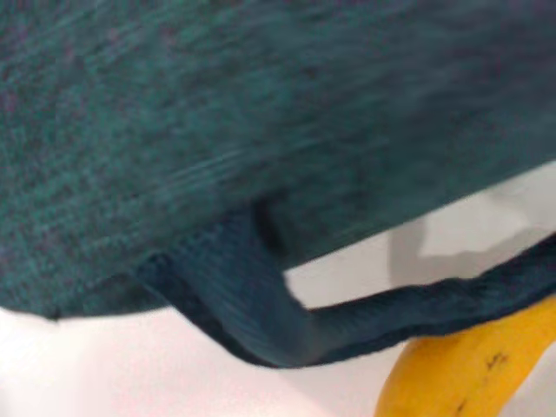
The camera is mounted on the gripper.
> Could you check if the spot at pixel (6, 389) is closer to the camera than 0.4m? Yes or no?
yes
